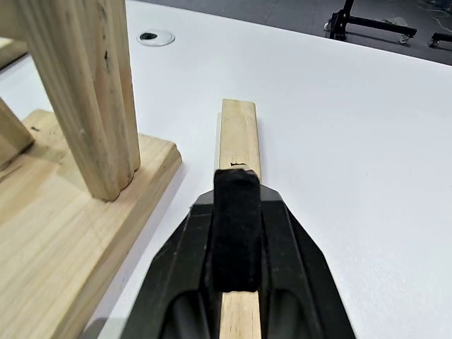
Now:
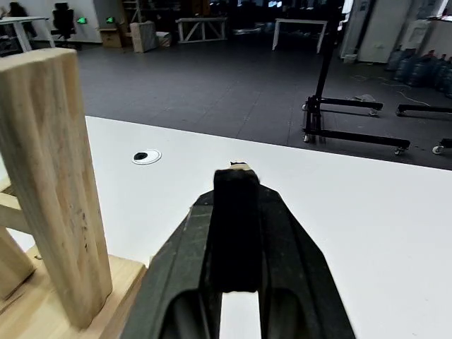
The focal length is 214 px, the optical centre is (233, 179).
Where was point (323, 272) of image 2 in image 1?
on the gripper
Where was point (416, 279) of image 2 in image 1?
out of view
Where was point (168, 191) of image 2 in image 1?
[189, 75]
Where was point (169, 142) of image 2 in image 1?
[183, 23]
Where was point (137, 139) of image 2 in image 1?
[141, 19]
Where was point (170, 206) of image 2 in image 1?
[194, 91]
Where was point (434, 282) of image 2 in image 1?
out of view
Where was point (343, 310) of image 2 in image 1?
on the gripper
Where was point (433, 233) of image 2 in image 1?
out of view
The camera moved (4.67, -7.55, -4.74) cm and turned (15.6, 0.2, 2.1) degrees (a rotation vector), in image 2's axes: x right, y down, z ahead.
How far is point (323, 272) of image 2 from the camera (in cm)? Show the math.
In image 1: it moves with the camera, so can't triangulate
Depth by eye: about 5.8 cm
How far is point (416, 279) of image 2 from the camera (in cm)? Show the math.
In image 1: out of view, so can't triangulate
Depth by eye: about 25.3 cm
